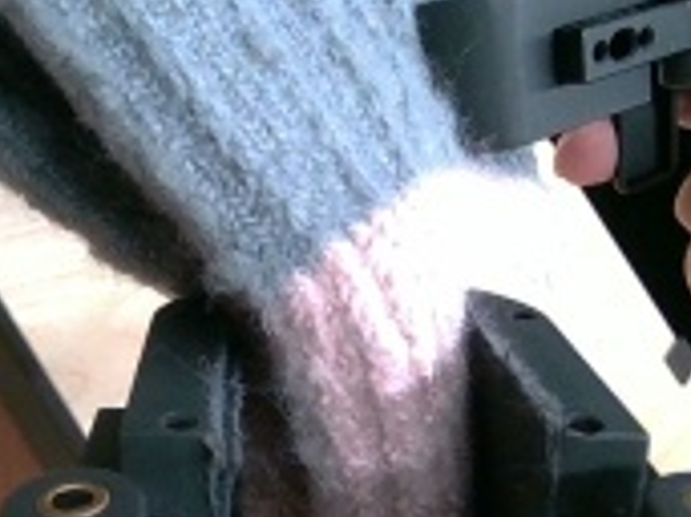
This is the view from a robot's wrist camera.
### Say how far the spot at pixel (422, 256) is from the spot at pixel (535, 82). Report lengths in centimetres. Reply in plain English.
The segment joining the spot at pixel (422, 256) and the spot at pixel (535, 82) has a length of 5.1 cm.

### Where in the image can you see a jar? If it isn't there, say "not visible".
not visible

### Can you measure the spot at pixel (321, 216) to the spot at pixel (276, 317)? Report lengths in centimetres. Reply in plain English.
Measured point to point, the spot at pixel (321, 216) and the spot at pixel (276, 317) are 1.1 cm apart.

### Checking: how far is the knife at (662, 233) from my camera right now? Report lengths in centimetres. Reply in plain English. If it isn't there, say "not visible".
not visible

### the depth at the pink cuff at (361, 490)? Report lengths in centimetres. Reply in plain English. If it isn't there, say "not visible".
In camera coordinates, the pink cuff at (361, 490) has a depth of 8.7 cm.

